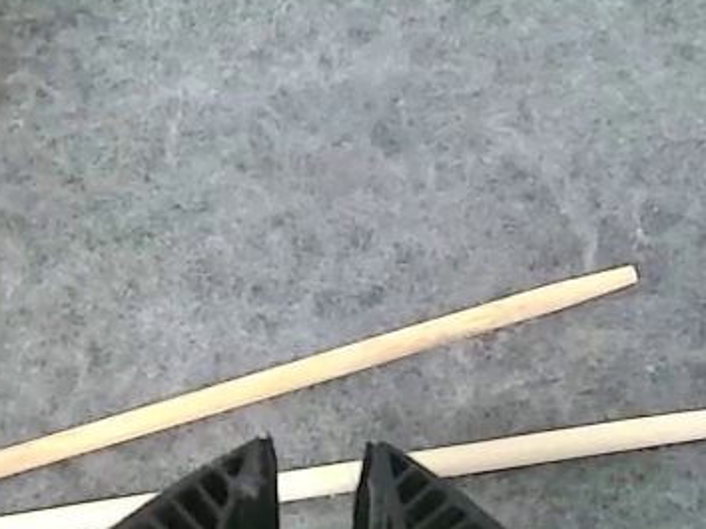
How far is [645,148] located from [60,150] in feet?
0.437

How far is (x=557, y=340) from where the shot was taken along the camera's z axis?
0.593 feet

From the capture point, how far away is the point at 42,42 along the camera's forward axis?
230mm

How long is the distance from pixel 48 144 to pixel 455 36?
100mm

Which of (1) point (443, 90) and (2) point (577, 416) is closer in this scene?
(2) point (577, 416)

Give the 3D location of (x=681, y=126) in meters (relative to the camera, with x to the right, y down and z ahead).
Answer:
(0.072, -0.030, 0.202)

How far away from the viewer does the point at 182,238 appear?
0.200 m

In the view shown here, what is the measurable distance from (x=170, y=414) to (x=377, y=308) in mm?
48

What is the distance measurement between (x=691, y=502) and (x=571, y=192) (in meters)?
0.069

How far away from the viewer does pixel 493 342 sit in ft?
0.596

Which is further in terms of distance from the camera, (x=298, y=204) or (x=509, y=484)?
(x=298, y=204)

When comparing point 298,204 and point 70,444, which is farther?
point 298,204

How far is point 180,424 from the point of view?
0.179m

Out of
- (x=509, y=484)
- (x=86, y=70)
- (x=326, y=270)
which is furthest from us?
(x=86, y=70)

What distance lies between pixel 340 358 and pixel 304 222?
0.034m

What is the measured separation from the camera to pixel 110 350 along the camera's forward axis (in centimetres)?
18.9

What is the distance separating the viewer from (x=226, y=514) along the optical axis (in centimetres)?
11.1

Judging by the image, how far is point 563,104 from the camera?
8.15 inches

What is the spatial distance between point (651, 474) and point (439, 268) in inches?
2.31

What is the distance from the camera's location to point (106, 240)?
202 millimetres

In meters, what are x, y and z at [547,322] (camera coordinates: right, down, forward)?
(0.040, 0.012, 0.183)

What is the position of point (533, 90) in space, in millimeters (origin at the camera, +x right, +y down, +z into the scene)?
(41, -39, 210)

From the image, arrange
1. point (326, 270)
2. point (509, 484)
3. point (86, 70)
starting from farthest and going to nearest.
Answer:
point (86, 70), point (326, 270), point (509, 484)
